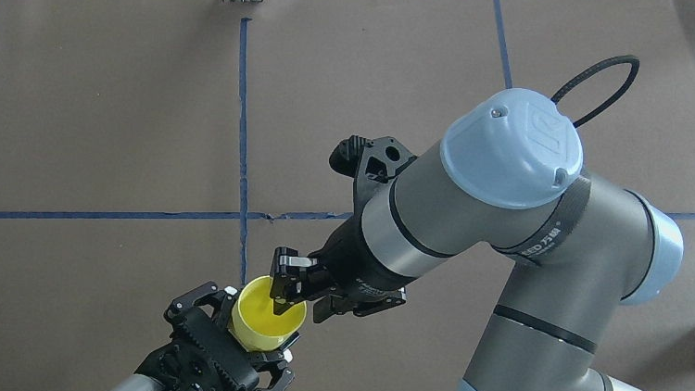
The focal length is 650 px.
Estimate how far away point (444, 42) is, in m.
1.010
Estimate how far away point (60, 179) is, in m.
0.920
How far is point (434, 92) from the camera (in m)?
0.974
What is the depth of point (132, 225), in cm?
89.1
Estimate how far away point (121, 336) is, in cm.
83.2
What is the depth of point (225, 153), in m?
0.932
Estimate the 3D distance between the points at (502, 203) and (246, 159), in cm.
56.4
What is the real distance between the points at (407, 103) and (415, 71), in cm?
5.6
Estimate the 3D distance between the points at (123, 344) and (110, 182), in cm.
23.9
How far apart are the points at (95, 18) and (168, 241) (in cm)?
40.7
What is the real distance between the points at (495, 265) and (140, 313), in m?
0.481
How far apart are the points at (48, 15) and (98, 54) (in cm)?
11.7
